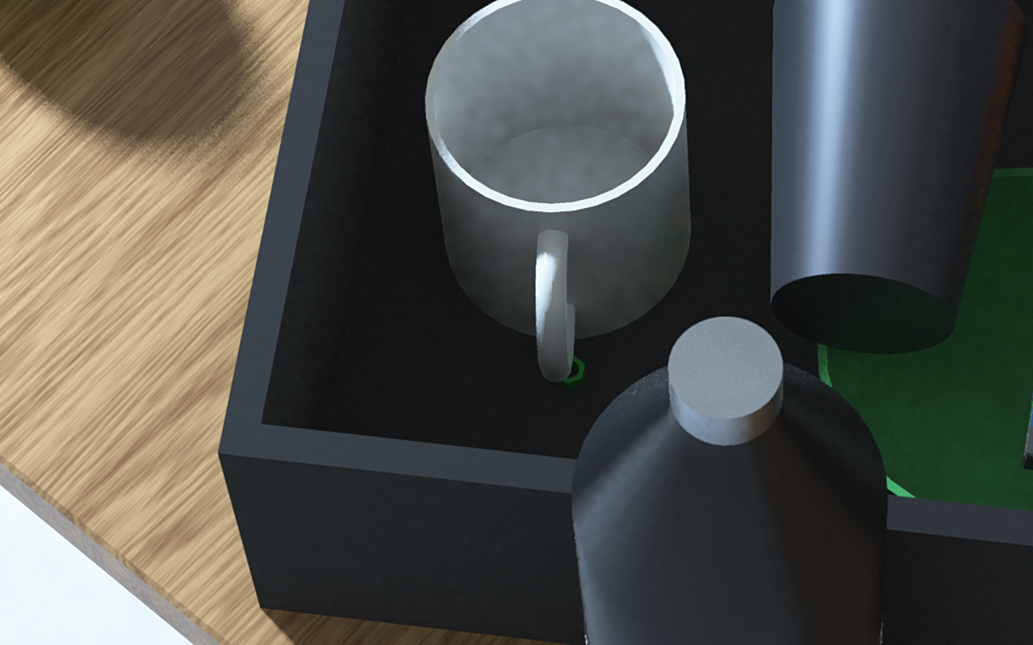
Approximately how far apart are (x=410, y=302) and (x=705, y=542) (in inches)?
13.77

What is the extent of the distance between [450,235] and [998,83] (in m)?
0.196

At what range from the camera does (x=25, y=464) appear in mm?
1466

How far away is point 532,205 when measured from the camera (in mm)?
1394

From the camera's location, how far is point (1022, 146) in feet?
4.915

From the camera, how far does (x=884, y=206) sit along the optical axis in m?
1.359

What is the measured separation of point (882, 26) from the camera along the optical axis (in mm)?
1378

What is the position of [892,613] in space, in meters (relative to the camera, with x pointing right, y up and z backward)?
(0.119, -0.093, -1.361)

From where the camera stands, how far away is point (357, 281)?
4.883 ft

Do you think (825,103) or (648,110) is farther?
(648,110)

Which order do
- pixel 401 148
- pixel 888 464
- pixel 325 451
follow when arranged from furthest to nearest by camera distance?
pixel 401 148 → pixel 888 464 → pixel 325 451

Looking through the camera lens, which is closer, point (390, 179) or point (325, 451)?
point (325, 451)

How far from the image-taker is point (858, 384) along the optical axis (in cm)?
143.2

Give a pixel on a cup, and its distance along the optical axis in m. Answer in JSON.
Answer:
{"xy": [884, 162], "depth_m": 1.363}

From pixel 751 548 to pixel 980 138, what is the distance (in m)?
0.273

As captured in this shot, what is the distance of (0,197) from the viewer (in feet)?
4.972

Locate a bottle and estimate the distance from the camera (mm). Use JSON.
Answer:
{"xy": [730, 504], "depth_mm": 1143}

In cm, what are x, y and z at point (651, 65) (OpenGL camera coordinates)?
(4.6, 8.7, -144.1)

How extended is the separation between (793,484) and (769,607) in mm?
38
